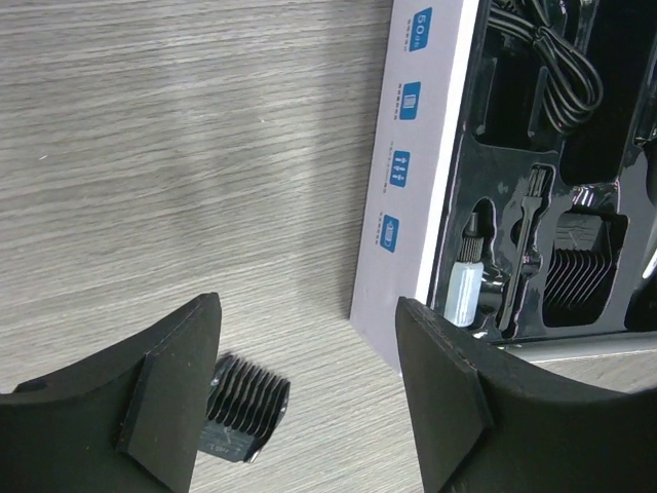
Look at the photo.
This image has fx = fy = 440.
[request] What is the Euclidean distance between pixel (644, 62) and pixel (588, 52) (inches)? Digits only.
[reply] 1.0
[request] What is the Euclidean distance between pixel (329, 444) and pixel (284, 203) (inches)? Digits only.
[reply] 5.9
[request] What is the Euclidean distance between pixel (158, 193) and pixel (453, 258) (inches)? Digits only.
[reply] 5.3
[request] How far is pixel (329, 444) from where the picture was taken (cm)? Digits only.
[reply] 26.8
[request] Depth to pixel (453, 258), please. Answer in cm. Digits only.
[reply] 19.7
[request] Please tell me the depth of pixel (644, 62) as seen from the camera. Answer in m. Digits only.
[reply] 0.218
